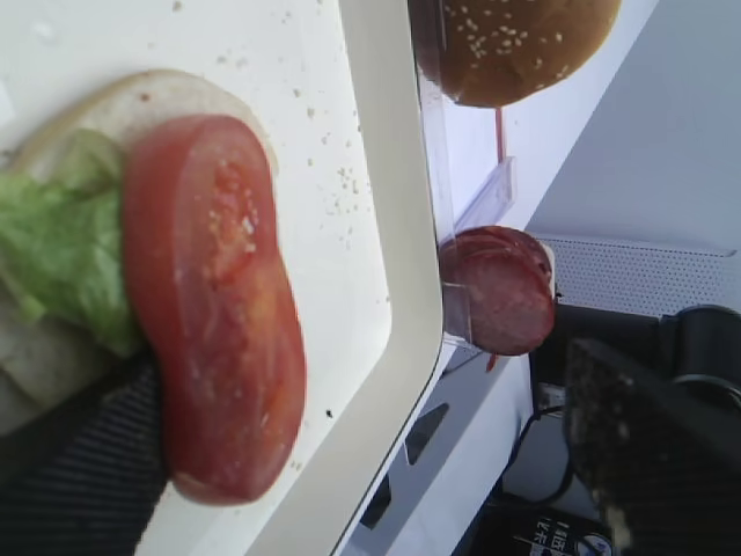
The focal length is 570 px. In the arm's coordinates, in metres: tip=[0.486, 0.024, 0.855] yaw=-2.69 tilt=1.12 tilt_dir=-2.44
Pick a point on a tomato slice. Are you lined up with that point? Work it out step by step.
Tomato slice: pixel (206, 278)
Spot straight below the gripper: (271, 362)
Error right in the image: about -0.019 m
Error up in the image: about 0.023 m
Image right, in the arm's axes = (cos(yaw), sin(yaw)) = (cos(-2.69), sin(-2.69)) = (-0.900, -0.436)
Image up, in the arm's axes = (-sin(yaw), cos(yaw)) = (0.436, -0.900)
Move = error right * image right + error up * image up = -0.019 * (-0.900, -0.436) + 0.023 * (0.436, -0.900) = (0.027, -0.012) m
Target = tip + move = (0.486, 0.024) + (0.027, -0.012) = (0.513, 0.012) m
Length of the move = sqrt(0.027^2 + (-0.012)^2) = 0.030 m
Lined up (within 0.02 m)? 0.030 >= 0.02, so no
